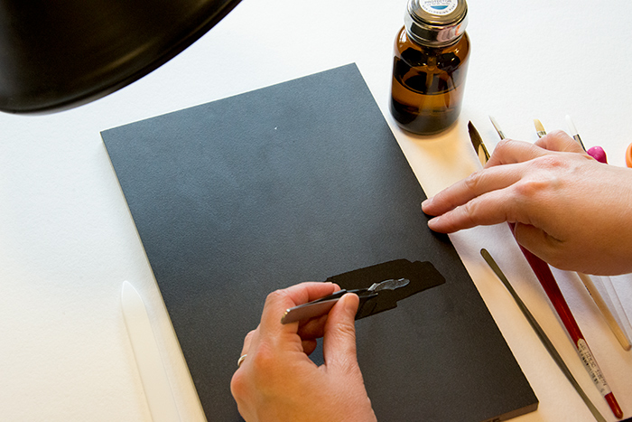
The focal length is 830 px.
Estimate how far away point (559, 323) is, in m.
0.662
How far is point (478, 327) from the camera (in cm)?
65.2
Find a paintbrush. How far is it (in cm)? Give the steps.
Position in the image: (586, 276)
Opposite edges: (537, 119), (624, 349)
Span in the image = √((624 - 537)² + (349 - 119)²) = 246 px
True span ≈ 19.4 cm
Distance = focal length × true span / span in the image = 830 × 19.4 / 246 = 65.5 cm
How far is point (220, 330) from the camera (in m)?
0.659
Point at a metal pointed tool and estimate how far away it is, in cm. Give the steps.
Position in the image: (336, 296)
Opposite edges: (281, 319), (408, 279)
Span in the image = √((408 - 281)² + (319 - 279)²) = 133 px
True span ≈ 9.6 cm
Distance = focal length × true span / span in the image = 830 × 9.6 / 133 = 59.9 cm
